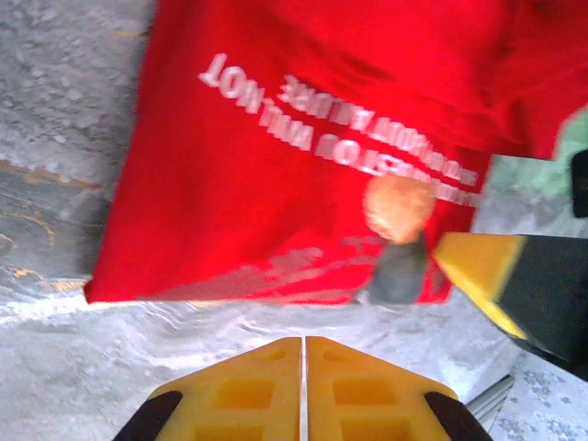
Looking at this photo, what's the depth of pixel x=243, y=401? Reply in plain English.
I'd say 0.072 m.
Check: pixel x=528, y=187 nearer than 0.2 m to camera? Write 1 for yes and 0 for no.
0
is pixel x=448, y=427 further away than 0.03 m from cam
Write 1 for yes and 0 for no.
1
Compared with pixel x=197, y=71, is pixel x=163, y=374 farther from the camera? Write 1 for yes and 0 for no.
1
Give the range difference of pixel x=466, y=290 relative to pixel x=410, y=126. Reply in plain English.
0.053 m, approximately.
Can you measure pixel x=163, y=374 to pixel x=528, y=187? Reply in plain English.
Just about 0.354 m.
